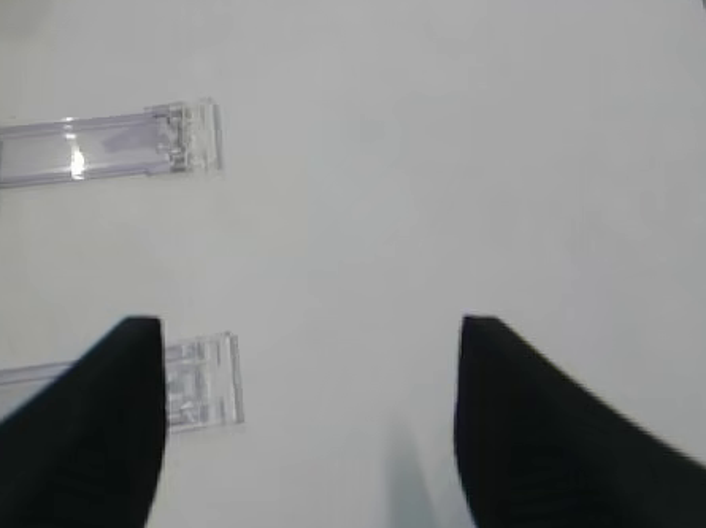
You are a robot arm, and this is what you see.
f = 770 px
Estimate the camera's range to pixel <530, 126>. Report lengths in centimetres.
~40 cm
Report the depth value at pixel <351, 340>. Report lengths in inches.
~14 in
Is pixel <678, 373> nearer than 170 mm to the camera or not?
nope
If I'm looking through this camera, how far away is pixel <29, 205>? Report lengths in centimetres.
~37 cm
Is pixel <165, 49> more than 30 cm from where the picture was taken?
yep
